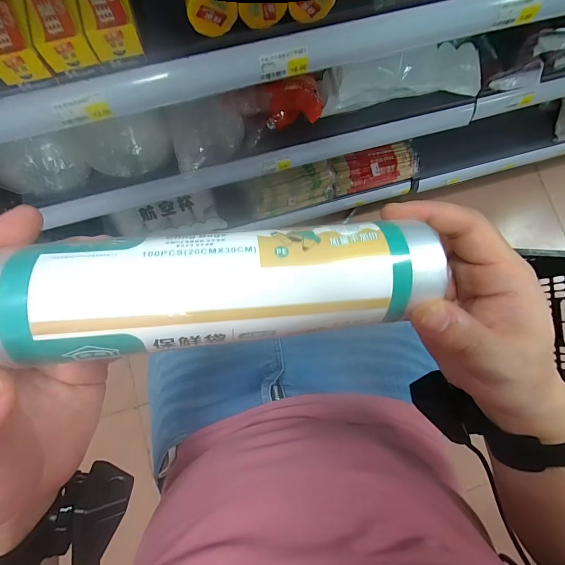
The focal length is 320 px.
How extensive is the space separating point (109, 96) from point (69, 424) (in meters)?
0.354

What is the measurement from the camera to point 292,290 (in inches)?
5.75

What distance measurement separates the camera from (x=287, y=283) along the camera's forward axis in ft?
0.477

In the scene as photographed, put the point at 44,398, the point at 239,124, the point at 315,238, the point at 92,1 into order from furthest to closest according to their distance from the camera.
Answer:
the point at 239,124 > the point at 92,1 > the point at 44,398 > the point at 315,238

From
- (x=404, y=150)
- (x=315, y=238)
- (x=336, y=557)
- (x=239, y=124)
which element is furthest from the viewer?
(x=404, y=150)

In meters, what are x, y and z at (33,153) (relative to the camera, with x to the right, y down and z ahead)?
(-0.415, -0.215, 0.523)

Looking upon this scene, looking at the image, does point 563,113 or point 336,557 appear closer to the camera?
point 336,557

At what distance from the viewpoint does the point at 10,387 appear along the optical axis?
0.393 feet

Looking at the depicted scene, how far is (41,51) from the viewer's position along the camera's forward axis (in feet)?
1.003

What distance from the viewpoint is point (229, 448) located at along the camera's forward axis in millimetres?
307

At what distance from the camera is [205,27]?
13.44 inches

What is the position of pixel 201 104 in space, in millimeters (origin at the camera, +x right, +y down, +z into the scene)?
(-122, -265, 472)

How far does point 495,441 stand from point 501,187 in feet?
4.182

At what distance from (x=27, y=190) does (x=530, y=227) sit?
1.495 metres

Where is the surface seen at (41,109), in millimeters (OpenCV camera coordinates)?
(-270, -194, 351)

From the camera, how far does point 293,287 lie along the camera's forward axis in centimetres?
14.6

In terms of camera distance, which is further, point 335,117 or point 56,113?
point 335,117

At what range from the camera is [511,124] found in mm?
1046

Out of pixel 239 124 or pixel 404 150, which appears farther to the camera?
pixel 404 150

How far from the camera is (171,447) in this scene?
0.424 m

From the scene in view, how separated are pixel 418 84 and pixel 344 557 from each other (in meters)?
0.644

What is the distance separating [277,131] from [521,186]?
1.073 meters

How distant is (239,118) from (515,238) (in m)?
1.204
